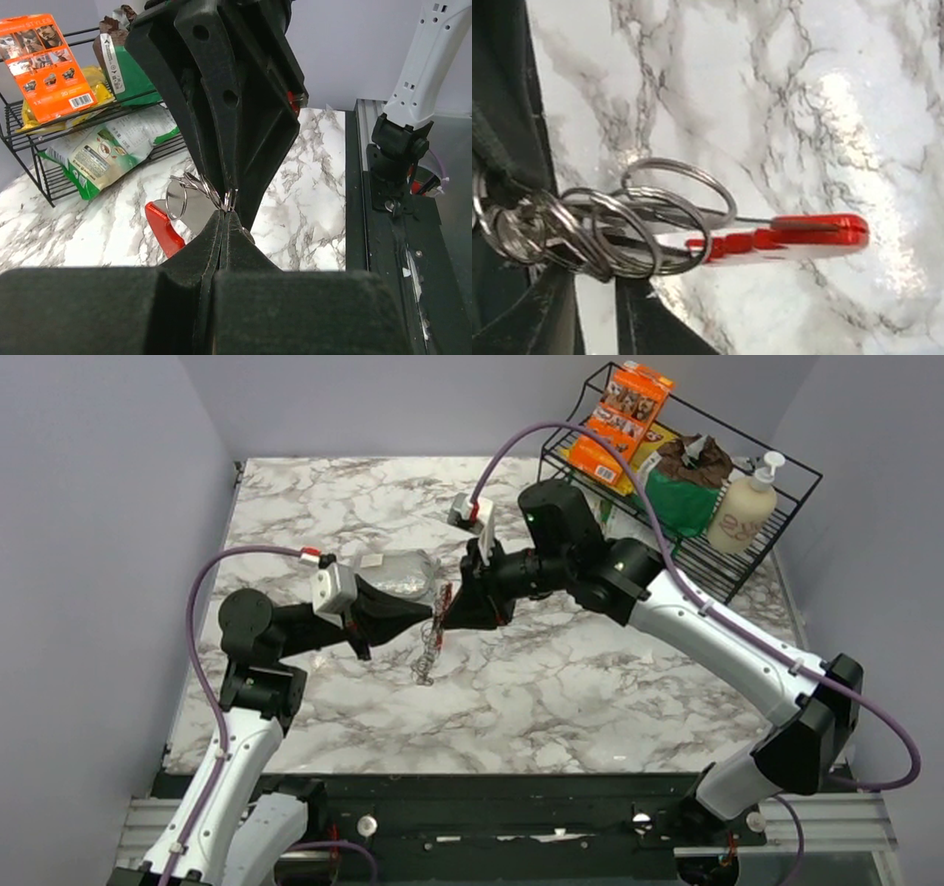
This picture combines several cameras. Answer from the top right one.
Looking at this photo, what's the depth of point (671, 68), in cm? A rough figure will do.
approximately 47 cm

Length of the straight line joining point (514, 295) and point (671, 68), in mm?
approximately 213 mm

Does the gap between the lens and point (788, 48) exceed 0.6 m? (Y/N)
N

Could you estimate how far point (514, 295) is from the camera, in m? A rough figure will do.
approximately 0.45 m

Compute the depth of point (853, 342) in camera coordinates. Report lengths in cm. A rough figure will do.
approximately 39 cm

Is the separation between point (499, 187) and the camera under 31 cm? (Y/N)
Y

